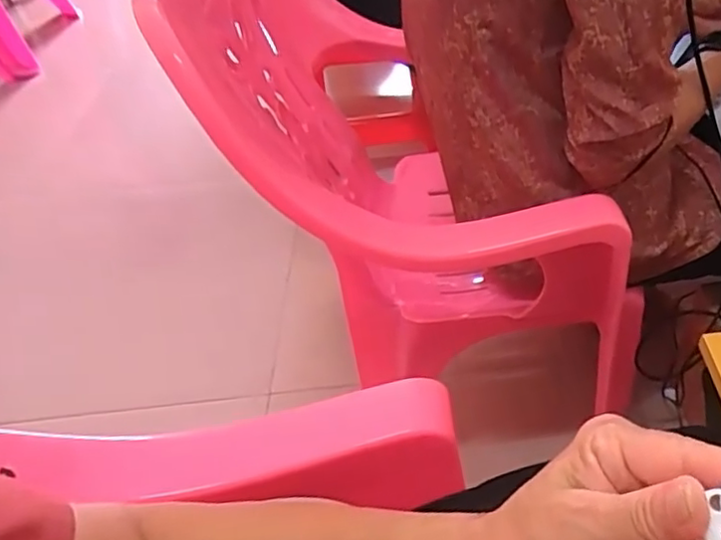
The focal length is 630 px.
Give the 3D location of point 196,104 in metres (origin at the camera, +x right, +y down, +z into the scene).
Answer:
(-0.118, -0.129, 0.525)

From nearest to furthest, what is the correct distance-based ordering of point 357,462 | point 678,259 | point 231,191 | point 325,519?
point 325,519 < point 357,462 < point 678,259 < point 231,191

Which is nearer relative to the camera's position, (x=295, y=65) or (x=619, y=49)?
(x=619, y=49)

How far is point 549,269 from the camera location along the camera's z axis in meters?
0.663

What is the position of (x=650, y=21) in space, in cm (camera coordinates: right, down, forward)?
(23.2, -20.1, 45.7)

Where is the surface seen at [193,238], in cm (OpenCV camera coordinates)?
(-35.2, -7.8, 156.8)

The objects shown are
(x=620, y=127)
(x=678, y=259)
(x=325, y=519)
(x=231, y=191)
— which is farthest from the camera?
(x=231, y=191)

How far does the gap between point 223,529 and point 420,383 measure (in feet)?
0.559

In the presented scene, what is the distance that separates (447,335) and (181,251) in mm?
963

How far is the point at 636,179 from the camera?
1.996ft

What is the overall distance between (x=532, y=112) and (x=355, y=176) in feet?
1.118

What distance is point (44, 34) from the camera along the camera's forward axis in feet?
6.646

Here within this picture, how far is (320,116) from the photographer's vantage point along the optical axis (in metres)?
0.827

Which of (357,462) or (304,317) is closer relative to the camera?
(357,462)

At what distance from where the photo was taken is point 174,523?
0.362 m

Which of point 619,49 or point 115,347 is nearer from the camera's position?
point 619,49

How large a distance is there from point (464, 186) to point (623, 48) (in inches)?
9.38

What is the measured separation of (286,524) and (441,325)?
437mm

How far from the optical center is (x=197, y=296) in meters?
1.609

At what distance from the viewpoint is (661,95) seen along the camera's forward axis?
19.58 inches

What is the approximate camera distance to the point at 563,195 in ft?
1.982

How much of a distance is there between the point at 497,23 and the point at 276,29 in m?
0.345

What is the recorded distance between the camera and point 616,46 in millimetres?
472
